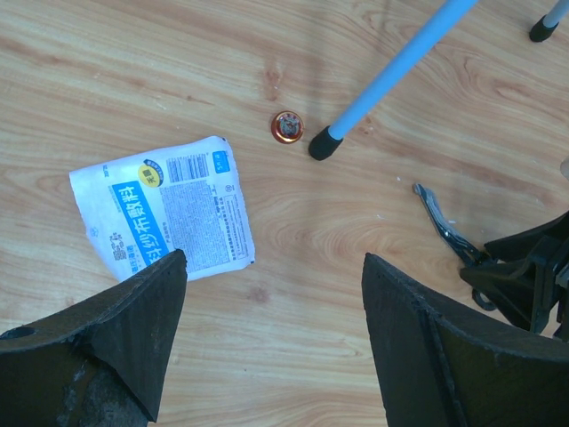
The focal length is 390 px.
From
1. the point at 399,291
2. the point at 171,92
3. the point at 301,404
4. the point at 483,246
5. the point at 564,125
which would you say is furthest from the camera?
the point at 564,125

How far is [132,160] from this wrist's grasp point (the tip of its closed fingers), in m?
0.155

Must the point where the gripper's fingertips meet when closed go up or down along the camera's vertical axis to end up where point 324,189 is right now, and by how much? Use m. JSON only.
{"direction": "up", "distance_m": 0.039}

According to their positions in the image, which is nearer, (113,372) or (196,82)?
(113,372)

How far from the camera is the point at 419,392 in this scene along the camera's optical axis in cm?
9.2

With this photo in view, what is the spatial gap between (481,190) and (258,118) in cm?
23.3

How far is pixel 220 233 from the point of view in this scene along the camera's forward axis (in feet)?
0.903

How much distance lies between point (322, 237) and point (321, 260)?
19 mm

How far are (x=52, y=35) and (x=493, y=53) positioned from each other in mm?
400

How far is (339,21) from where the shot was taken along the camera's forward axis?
0.336 m

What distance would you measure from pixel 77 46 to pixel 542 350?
12.05 inches

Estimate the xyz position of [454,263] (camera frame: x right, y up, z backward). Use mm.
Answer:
(160, -47, -364)

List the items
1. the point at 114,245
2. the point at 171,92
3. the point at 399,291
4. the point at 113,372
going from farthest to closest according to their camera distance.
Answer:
the point at 171,92
the point at 114,245
the point at 399,291
the point at 113,372

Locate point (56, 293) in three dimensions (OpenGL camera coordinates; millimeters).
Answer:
(-152, -53, -250)

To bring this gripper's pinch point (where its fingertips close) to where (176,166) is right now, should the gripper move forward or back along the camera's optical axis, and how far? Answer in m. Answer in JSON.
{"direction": "forward", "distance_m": 0.118}

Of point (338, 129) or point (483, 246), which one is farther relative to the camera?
point (483, 246)

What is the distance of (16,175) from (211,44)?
0.548 ft

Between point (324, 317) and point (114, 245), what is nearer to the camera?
point (114, 245)

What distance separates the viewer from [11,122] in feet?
0.810

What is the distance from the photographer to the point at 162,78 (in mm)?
282

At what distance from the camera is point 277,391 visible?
0.980 feet

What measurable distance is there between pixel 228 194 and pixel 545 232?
24.7cm

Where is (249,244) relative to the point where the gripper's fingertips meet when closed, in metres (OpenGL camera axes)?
(-0.021, -0.004, -0.138)

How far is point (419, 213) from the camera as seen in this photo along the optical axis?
1.160ft

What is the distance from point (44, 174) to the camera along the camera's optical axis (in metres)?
0.252

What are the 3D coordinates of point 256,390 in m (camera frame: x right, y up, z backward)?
(-0.022, -0.137, -0.293)

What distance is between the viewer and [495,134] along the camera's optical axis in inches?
15.40
